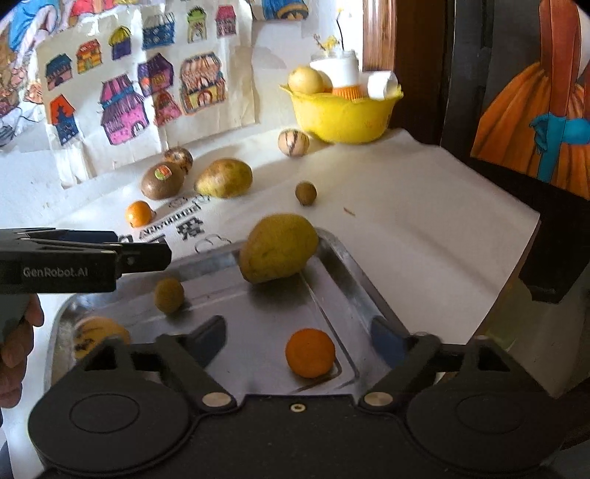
Thinking about the yellow fruit at (x=279, y=247), would the small brown fruit at (x=306, y=193) need to go farther away from the camera or closer to the camera to end up in the same spot? Format: JSON -> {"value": "closer"}
Can you confirm whether the yellow fruit at (x=279, y=247) is narrower than 12 cm? Format: JSON -> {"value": true}
